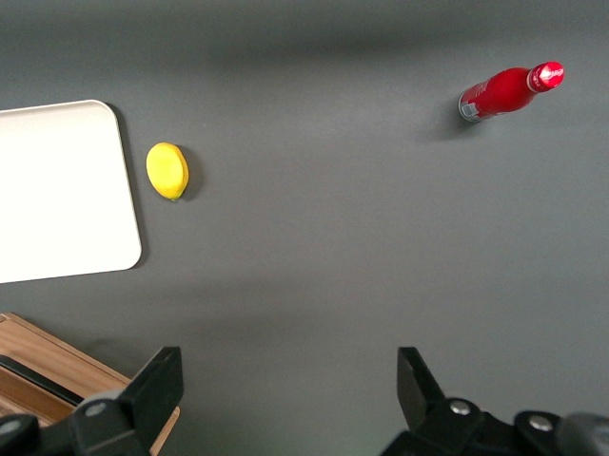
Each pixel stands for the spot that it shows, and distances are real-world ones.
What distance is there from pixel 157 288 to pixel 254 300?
0.538 feet

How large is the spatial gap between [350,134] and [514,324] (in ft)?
1.407

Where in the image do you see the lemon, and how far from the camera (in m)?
(166, 170), 0.541 m

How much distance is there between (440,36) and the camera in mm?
549

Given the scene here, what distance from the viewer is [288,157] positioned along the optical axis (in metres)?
0.578

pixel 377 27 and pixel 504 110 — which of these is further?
pixel 377 27

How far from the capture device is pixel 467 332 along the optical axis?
628 mm

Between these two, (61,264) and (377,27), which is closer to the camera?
(377,27)

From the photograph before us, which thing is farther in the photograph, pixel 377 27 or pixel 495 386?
pixel 495 386

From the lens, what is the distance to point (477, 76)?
559 millimetres

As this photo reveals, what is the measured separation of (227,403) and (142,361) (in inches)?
6.58

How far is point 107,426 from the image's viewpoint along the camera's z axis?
0.296ft

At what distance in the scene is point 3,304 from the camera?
61.7cm

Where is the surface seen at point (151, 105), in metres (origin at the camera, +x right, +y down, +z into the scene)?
(-0.243, -0.190, 0.564)

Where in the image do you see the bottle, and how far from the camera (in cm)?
(508, 90), 42.1 cm

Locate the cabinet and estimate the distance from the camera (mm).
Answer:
(58, 365), 580 mm

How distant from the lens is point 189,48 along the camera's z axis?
21.69 inches

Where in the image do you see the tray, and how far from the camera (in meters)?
[68, 189], 0.582 meters

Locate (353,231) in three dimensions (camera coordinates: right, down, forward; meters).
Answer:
(0.073, 0.005, 0.598)

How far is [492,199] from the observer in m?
0.590

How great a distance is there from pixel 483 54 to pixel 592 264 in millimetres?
391
